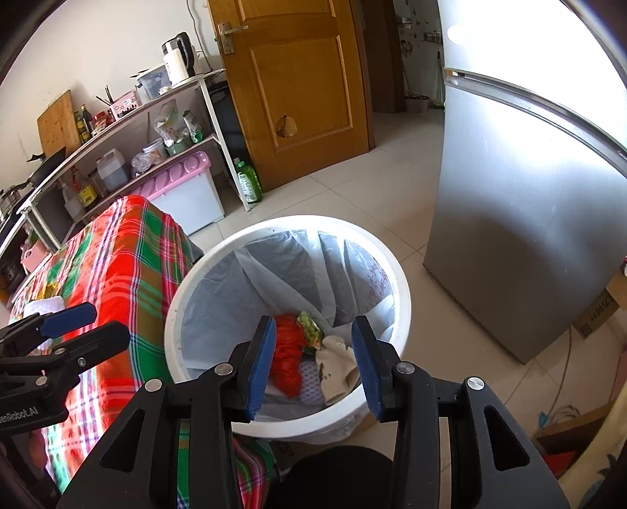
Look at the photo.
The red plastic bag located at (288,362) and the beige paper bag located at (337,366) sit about 2.6 in from each other.
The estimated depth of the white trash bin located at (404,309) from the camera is 7.1 in.
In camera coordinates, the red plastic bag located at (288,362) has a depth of 12.3 in.
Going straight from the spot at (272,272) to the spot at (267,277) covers 0.4 in.
